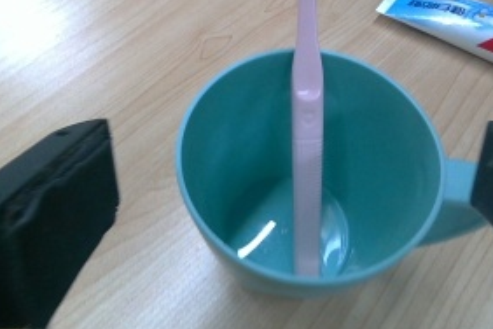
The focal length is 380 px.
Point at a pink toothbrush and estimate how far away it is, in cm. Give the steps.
Pixel: (305, 105)
Opposite edges: (292, 103), (322, 103)
Size in pixels = 322 - 292 = 30 px
True size ~ 1.1 cm
Distance from the camera = focal length * true size / size in pixels = 380 * 1.1 / 30 = 13.9 cm
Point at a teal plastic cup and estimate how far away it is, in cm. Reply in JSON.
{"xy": [378, 168], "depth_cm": 16.9}
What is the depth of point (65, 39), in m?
0.276
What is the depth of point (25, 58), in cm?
26.5
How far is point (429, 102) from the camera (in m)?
0.261
